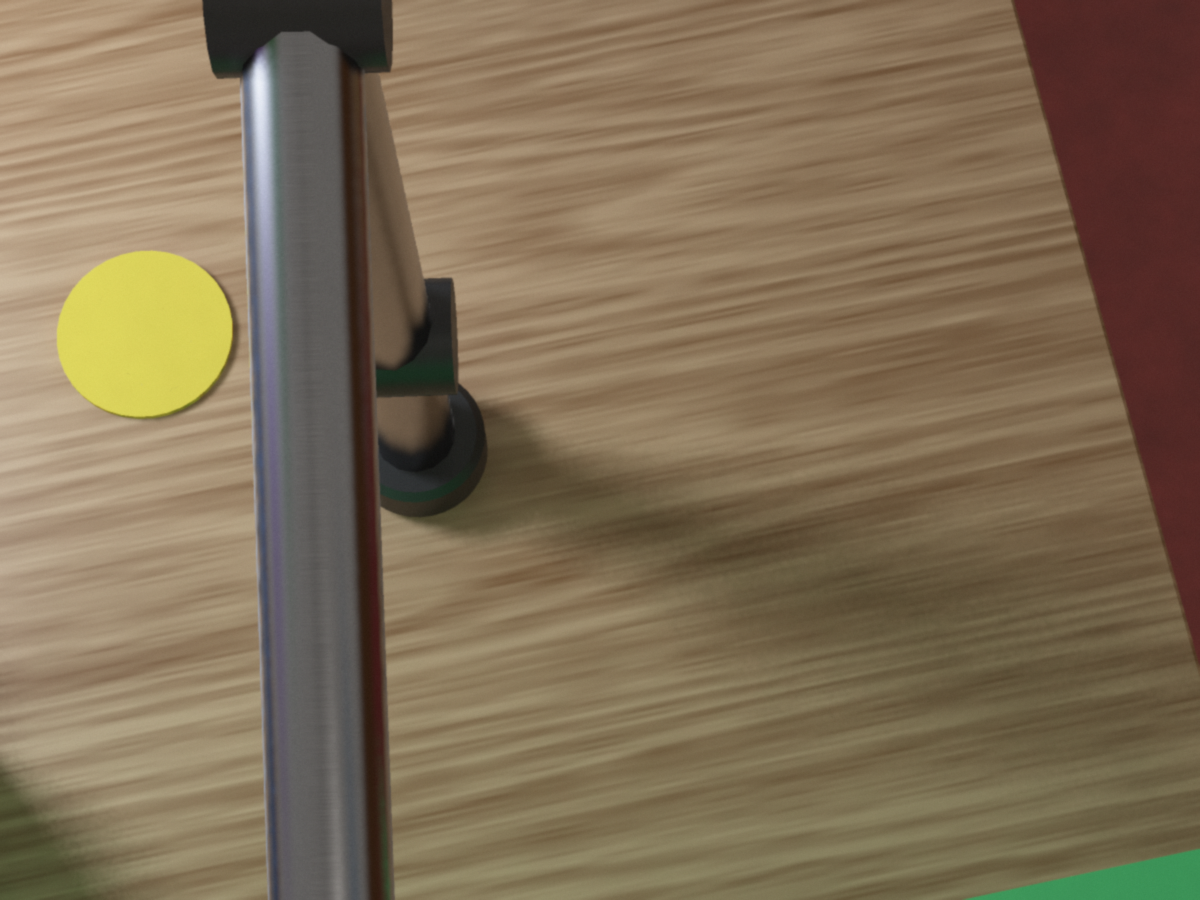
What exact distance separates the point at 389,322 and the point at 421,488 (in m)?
0.222

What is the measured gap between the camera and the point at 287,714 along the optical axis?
92.5cm

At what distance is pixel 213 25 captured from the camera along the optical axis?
36.77 inches

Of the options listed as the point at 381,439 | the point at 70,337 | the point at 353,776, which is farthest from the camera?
the point at 70,337

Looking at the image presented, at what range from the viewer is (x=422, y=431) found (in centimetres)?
138.3

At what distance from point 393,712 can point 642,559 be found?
5.74 inches

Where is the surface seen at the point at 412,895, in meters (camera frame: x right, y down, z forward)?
(-0.091, 0.216, 1.414)

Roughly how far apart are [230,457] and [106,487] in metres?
0.064

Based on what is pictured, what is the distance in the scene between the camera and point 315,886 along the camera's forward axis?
919mm

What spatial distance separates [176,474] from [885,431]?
360 millimetres

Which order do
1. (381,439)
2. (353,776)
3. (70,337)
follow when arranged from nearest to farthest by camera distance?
(353,776), (381,439), (70,337)

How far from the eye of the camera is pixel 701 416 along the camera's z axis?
1483 millimetres

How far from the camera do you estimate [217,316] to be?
149.9cm

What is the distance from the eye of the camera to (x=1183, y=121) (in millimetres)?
2487

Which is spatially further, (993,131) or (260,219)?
(993,131)

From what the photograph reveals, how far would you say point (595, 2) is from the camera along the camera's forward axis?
155.2 cm

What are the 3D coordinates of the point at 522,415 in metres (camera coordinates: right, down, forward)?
(-0.039, -0.018, 1.485)

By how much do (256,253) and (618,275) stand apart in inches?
22.87

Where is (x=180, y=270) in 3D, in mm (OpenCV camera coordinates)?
(-217, -93, 1506)

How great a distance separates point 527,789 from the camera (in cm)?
142.8

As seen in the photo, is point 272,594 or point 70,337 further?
point 70,337

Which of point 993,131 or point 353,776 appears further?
point 993,131

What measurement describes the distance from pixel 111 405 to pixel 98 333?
0.040 metres
